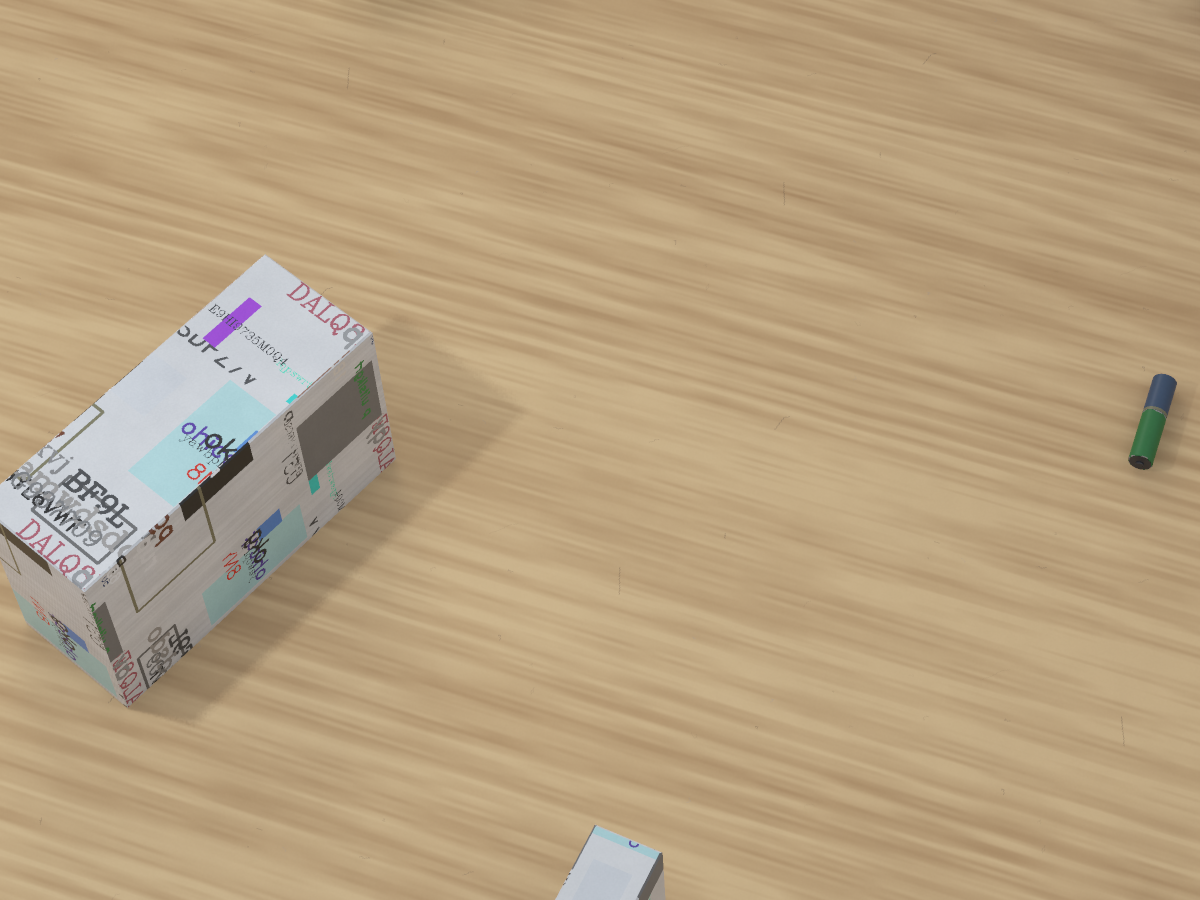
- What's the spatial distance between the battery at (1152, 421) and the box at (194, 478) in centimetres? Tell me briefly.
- About 40.3 cm apart.
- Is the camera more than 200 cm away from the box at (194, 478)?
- no
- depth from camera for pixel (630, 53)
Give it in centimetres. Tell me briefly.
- 140.5 cm from the camera.
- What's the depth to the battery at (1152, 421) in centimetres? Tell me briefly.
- 126.7 cm.
